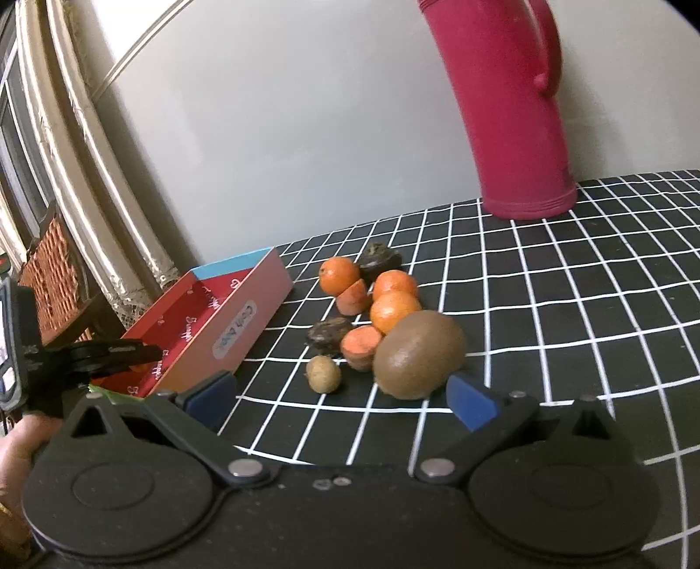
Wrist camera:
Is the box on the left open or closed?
The box is open, showing its red inside.

Identify the one closer to the camera: the pink thermos at (x=512, y=109) or the spot at pixel (x=267, y=217).
the pink thermos at (x=512, y=109)

Need depth of the spot at pixel (x=110, y=107) from the camera. Roughly is fine.
approx. 533 millimetres

Is it the spot at pixel (x=421, y=71) or the spot at pixel (x=532, y=333) that's farther from the camera?
the spot at pixel (x=421, y=71)

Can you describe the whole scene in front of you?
A cluster of produce, including orange fruits, cut orange pieces and a big brown oval one, sits on a black surface with white grid lines. An open box with a red interior is to the left, with another gripper reaching over it, and a tall pinkish-red jug with a handle stands at the back. Behind them are a plain pale wall and some shiny curtains.

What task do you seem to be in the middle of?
Sorting fruit and vegetables into a box

Which one is closer to the lens, the table at (x=569, y=280) or the large brown kiwi at (x=419, y=355), in this image?
the large brown kiwi

